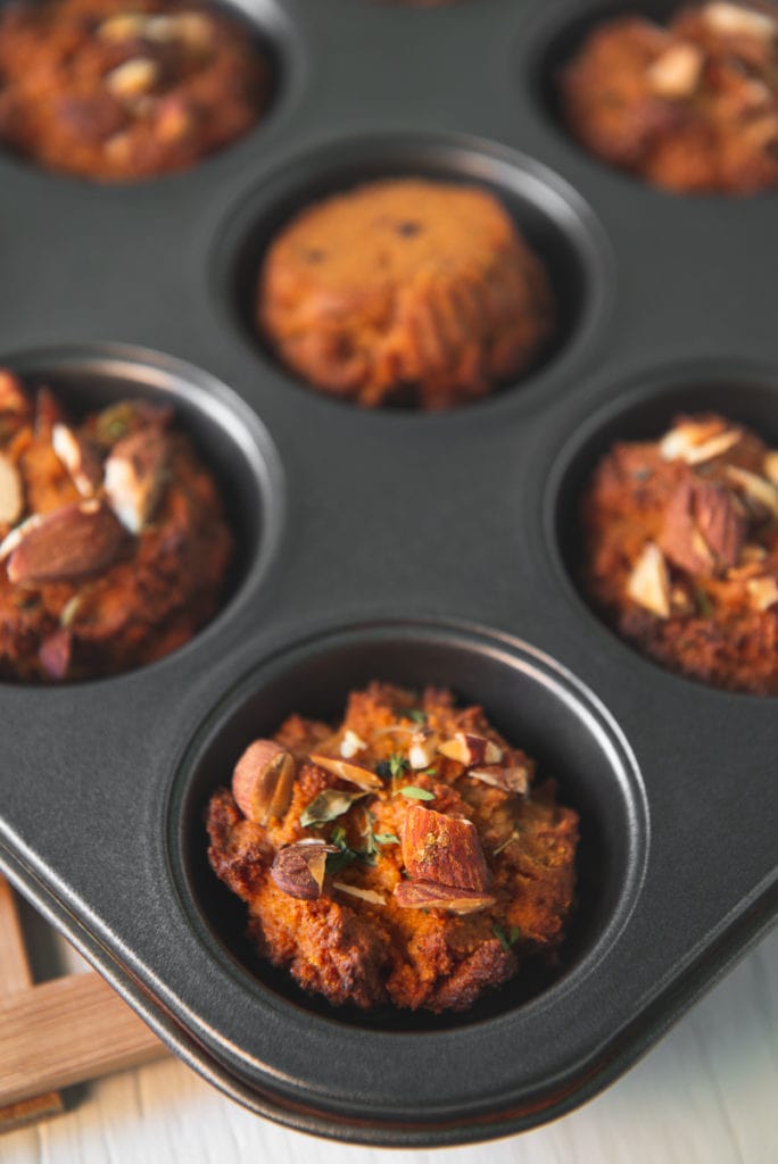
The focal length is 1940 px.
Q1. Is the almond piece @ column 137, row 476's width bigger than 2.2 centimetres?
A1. Nope

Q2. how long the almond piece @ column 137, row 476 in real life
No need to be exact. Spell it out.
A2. Two centimetres

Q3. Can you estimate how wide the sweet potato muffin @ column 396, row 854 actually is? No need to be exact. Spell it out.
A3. Six centimetres

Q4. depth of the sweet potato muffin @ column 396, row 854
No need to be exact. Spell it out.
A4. Twenty-nine centimetres

